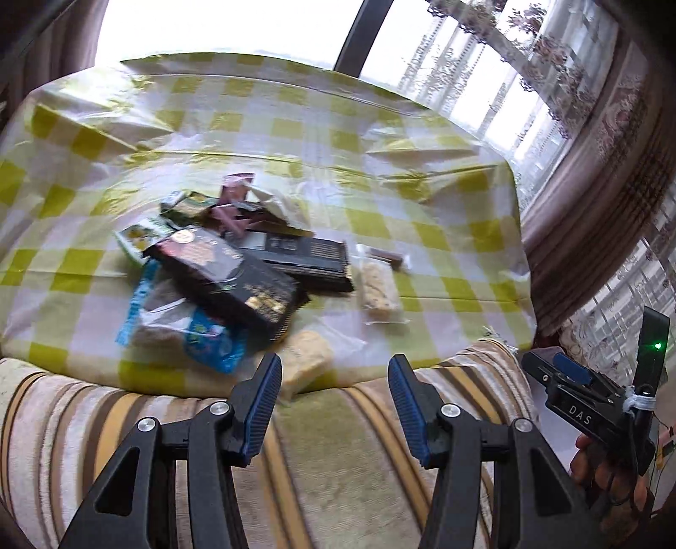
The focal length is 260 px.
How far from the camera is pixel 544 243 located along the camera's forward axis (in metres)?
0.876

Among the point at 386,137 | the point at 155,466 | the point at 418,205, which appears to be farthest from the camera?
the point at 386,137

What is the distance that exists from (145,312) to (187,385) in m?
0.060

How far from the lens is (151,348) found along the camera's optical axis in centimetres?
15.8

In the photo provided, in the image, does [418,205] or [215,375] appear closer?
[215,375]

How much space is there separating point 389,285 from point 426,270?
92mm

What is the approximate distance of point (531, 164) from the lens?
2.510ft

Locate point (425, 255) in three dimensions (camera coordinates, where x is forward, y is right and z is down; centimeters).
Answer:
(34.2, 12.7, -5.1)

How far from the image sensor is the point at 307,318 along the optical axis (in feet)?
0.726

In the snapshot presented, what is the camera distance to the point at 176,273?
0.558 ft

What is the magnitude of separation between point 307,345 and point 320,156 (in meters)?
0.345

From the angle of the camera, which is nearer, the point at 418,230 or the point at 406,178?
the point at 418,230

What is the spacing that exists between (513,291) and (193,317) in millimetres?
445

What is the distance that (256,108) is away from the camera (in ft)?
1.267

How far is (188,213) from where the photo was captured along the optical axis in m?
0.223

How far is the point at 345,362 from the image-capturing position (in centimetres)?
20.7

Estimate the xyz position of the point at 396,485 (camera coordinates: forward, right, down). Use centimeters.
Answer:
(11.1, 3.5, 10.6)

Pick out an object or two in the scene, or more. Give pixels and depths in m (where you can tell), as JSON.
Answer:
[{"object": "blue-and-clear bag", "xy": [181, 330]}, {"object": "striped cushion", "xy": [338, 465], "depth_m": 0.117}, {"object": "black box", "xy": [227, 274], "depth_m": 0.183}, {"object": "yellow-checked tablecloth", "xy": [381, 139], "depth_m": 0.463}, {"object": "pale packet", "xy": [309, 364], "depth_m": 0.175}]
